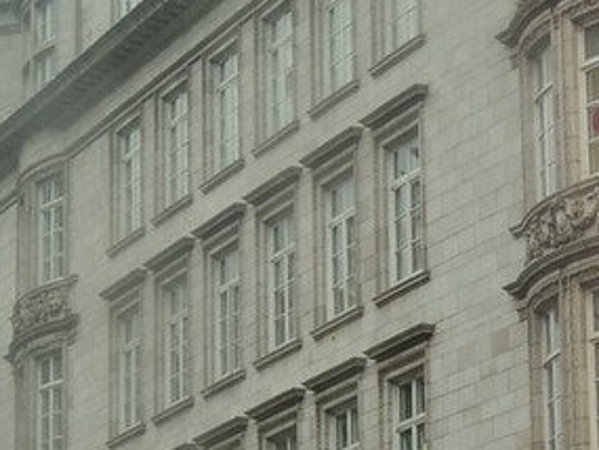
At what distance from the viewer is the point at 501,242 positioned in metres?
40.3

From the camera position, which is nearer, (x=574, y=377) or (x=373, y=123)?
(x=574, y=377)

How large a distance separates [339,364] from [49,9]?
16.8 meters

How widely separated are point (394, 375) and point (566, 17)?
698cm

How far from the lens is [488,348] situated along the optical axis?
40.1 meters

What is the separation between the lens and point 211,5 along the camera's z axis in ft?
168

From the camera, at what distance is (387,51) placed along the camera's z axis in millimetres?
44851

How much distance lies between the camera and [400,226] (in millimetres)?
43757

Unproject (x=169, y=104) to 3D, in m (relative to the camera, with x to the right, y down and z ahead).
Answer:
(-2.43, -2.25, 52.98)

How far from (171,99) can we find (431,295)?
12204 millimetres

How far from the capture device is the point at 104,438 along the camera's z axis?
174 feet

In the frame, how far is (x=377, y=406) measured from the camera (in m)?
43.3

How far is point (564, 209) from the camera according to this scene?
38005 millimetres

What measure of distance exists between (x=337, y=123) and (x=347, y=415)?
15.9 feet

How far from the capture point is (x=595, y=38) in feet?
126

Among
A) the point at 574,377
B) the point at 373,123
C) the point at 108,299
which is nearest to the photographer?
the point at 574,377

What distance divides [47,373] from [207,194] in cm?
743

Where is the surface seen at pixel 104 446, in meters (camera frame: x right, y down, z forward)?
(-3.65, 4.14, 52.82)

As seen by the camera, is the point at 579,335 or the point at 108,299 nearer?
the point at 579,335

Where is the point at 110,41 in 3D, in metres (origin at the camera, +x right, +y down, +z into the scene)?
(-3.58, -3.48, 53.83)

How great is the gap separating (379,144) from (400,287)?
2716 millimetres

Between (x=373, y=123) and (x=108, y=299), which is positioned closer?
(x=373, y=123)

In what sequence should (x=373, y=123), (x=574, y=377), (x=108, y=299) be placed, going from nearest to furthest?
1. (x=574, y=377)
2. (x=373, y=123)
3. (x=108, y=299)
